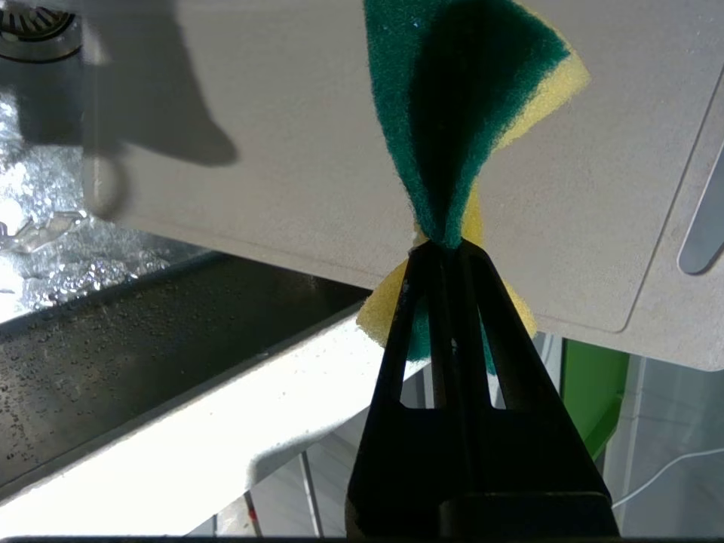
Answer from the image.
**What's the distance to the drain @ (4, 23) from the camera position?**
Seen from the camera, the drain @ (4, 23) lies at a depth of 0.430m.

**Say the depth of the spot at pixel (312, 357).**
Seen from the camera, the spot at pixel (312, 357) lies at a depth of 0.405m.

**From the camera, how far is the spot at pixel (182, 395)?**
The image puts the spot at pixel (182, 395) at a depth of 0.349m.

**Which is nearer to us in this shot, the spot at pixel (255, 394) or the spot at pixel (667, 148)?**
Of the spot at pixel (255, 394) and the spot at pixel (667, 148), the shallower in depth is the spot at pixel (667, 148).

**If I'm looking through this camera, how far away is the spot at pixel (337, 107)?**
The z-distance from the camera to the spot at pixel (337, 107) is 0.247m.

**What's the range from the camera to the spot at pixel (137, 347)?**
The distance between the camera and the spot at pixel (137, 347) comes out to 0.417m.

